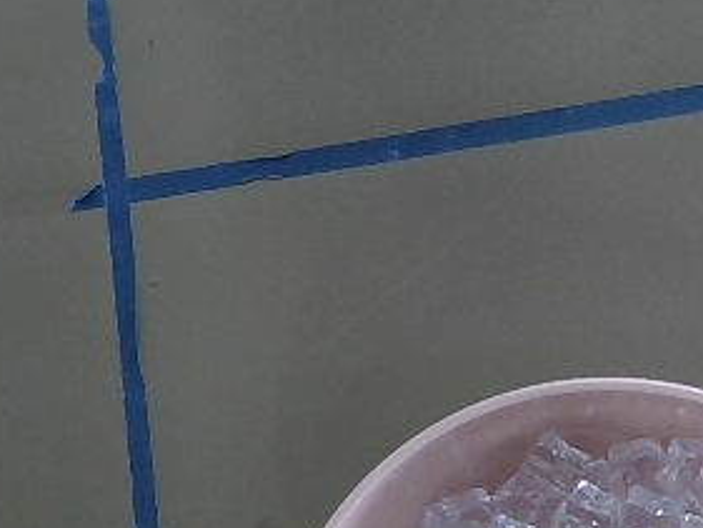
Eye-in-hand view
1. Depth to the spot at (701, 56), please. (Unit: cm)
Approx. 41.7 cm
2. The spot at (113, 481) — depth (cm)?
Approx. 46.3 cm
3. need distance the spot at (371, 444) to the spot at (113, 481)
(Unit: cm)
Approx. 10.5 cm
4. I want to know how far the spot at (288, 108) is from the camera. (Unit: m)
Approx. 0.455 m
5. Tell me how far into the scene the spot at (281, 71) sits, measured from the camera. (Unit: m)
Approx. 0.456 m
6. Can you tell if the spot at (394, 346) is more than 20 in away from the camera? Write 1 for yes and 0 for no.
0
